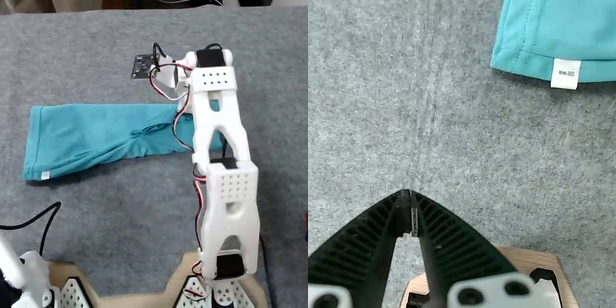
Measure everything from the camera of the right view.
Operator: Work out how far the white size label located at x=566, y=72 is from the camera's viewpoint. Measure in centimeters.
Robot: 17 centimeters or so.
